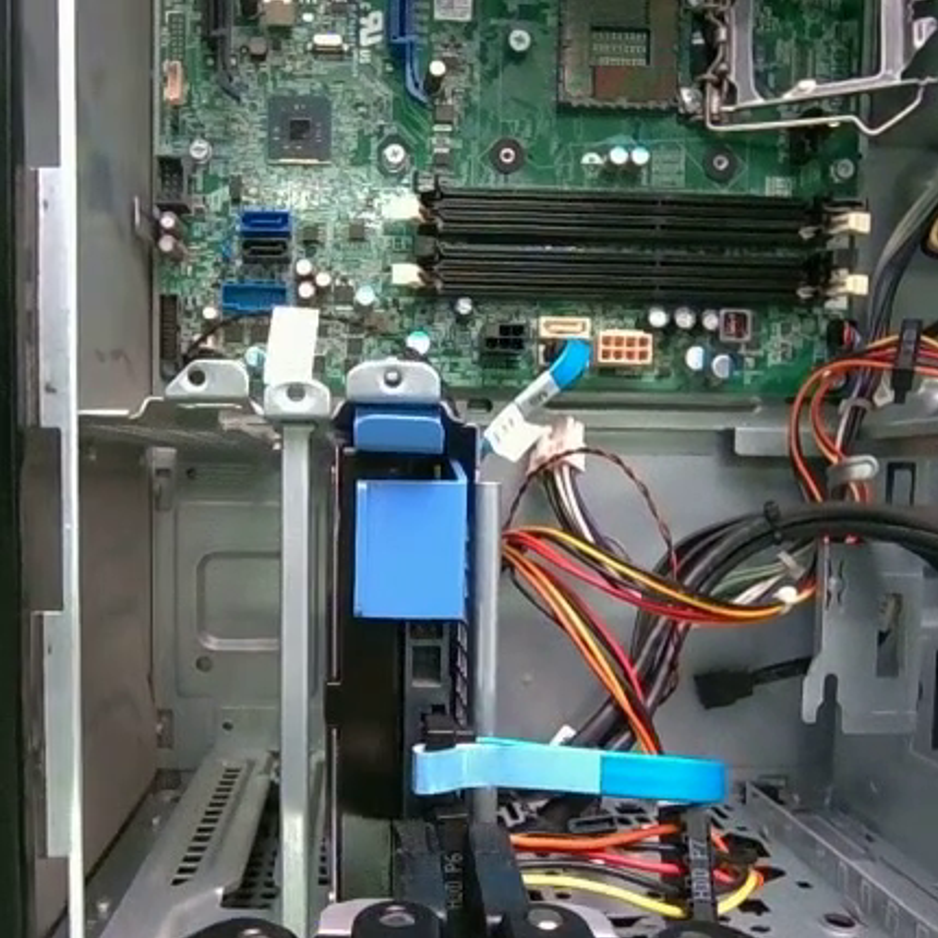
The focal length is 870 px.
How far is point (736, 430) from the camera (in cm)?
31.3
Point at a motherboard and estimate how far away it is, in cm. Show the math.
Position in the image: (487, 179)
Opposite edges: (155, 197), (851, 197)
Apparent size = 851 - 155 = 696 px
Real size ≈ 24.1 cm
Depth = focal length × real size / apparent size = 870 × 24.1 / 696 = 30.1 cm
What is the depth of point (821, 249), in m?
0.297
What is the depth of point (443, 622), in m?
0.168
